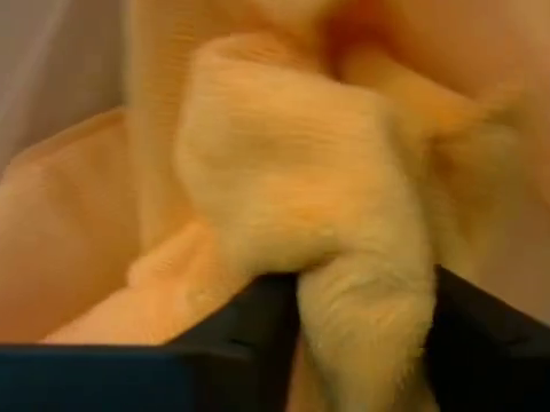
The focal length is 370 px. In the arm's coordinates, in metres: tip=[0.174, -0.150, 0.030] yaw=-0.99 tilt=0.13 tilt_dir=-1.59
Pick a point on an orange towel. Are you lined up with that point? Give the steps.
Orange towel: at (356, 343)
Spot straight below the gripper: (358, 273)
Gap right in the image ≈ -0.007 m
Gap up in the image ≈ 0.007 m (measured parallel to the ground, though from here the point appears below the landing spot)
Image right, in the arm's axes = (cos(yaw), sin(yaw)) = (cos(-0.99), sin(-0.99)) = (0.549, -0.836)
Image up, in the arm's axes = (-sin(yaw), cos(yaw)) = (0.836, 0.549)
Move = gap right * image right + gap up * image up = -0.007 * (0.549, -0.836) + 0.007 * (0.836, 0.549) = (0.002, 0.010) m
New position = tip + move = (0.174, -0.150) + (0.002, 0.010) = (0.176, -0.140) m
Distance to move = sqrt(0.002^2 + 0.010^2) = 0.010 m
Lined up (within 0.02 m)? 0.010 < 0.02, so yes
